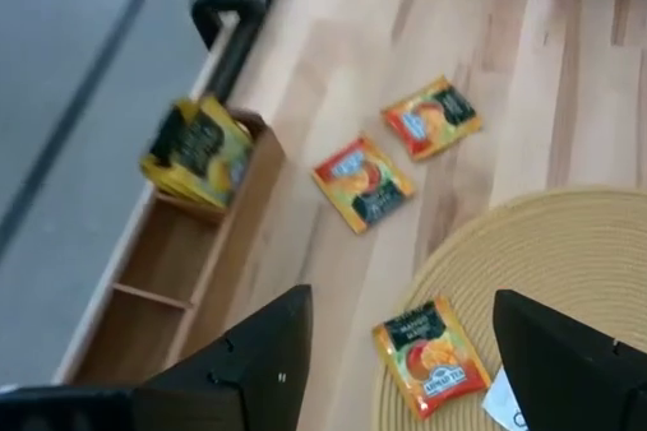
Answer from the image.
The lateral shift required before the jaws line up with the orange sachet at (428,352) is 3.2 centimeters to the right.
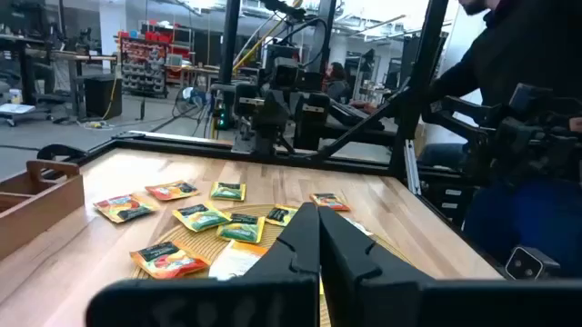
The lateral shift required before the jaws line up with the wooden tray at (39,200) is 34.2 centimeters to the left.
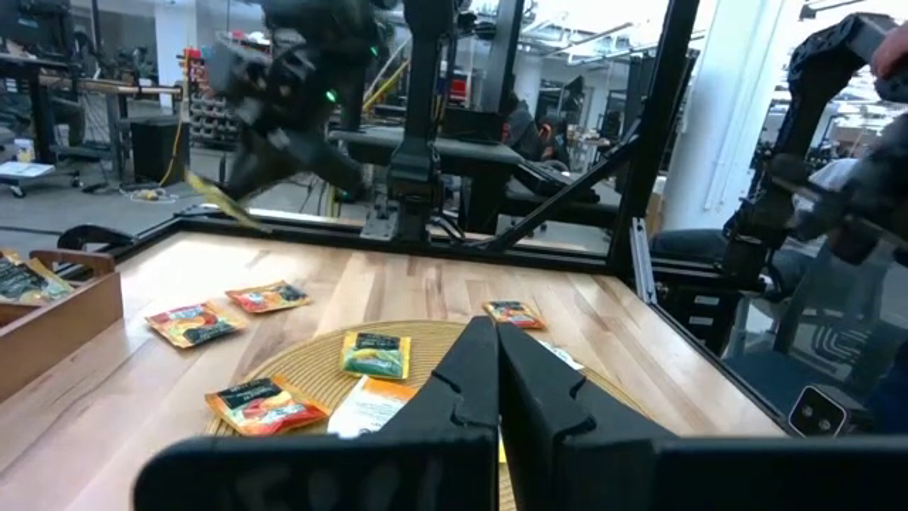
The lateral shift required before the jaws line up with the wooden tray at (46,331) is 34.6 centimeters to the left.
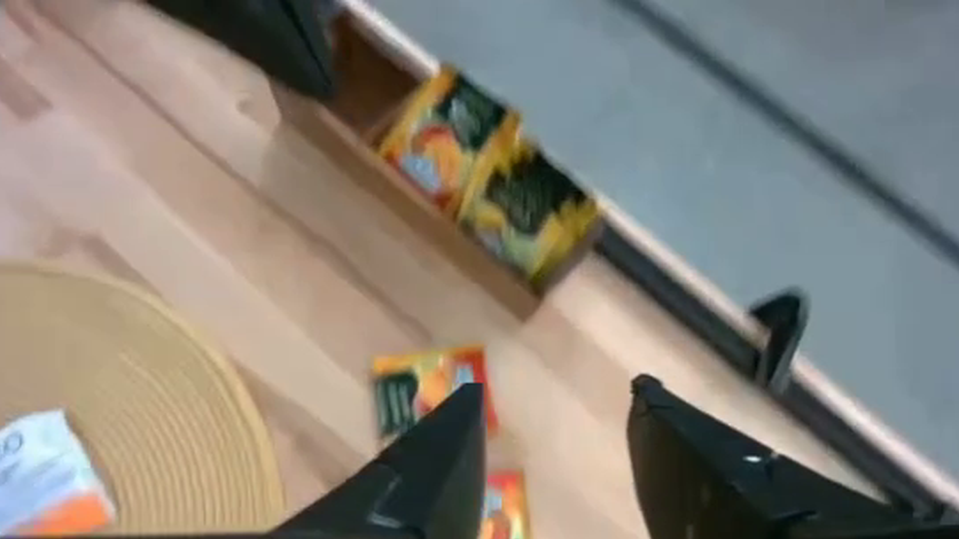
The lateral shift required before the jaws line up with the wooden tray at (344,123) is 13.5 centimeters to the left.
